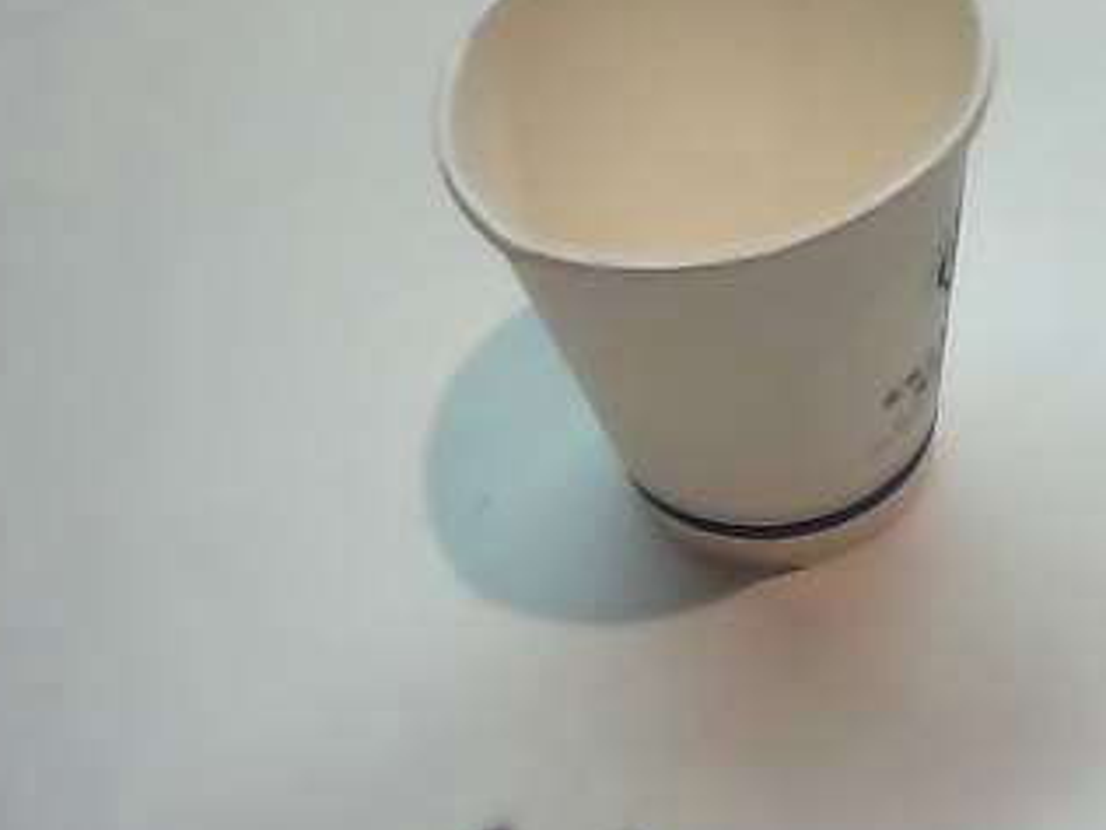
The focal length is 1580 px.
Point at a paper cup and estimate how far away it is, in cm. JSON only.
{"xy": [705, 124], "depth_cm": 24.6}
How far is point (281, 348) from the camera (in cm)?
29.9
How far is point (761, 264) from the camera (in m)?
0.184
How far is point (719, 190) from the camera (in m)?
0.254
